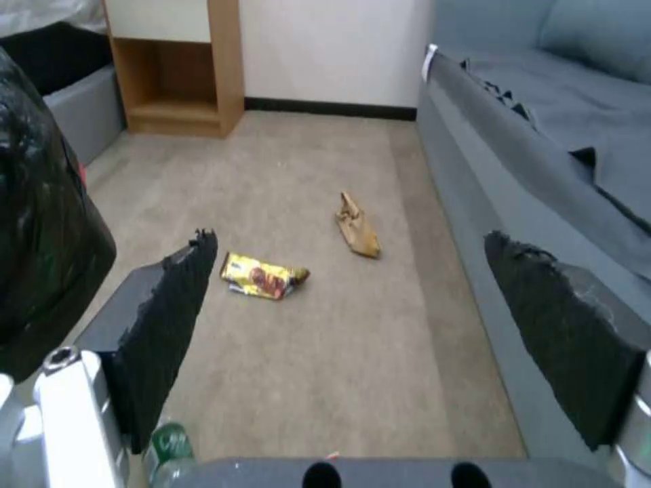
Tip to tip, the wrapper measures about 7 inches.
